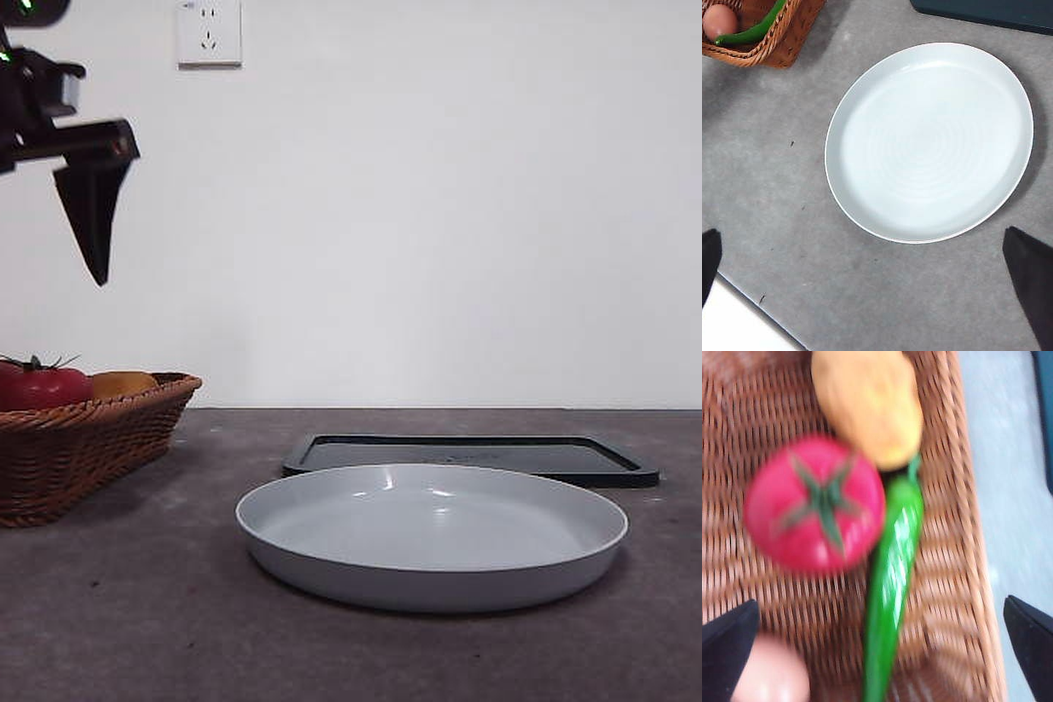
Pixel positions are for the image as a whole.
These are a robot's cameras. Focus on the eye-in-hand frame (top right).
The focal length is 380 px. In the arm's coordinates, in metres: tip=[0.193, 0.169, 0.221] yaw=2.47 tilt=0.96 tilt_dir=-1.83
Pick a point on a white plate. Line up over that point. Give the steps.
White plate: at (930, 140)
Where the gripper would land: (996, 301)
Error right in the picture ~ -0.033 m
Error up in the picture ~ 0.133 m
Picture right, in the arm's axes = (cos(yaw), sin(yaw)) = (cos(2.47), sin(2.47)) = (-0.783, 0.622)
Picture up, in the arm's axes = (-sin(yaw), cos(yaw)) = (-0.622, -0.783)
Move = error right * picture right + error up * picture up = -0.033 * (-0.783, 0.622) + 0.133 * (-0.622, -0.783) = (-0.057, -0.125) m
Target = tip + move = (0.193, 0.169) + (-0.057, -0.125) = (0.136, 0.044) m
Distance to move = sqrt((-0.057)**2 + (-0.125)**2) = 0.137 m
Lined up before moving (within 0.02 m)? 0.137 >= 0.02, so no
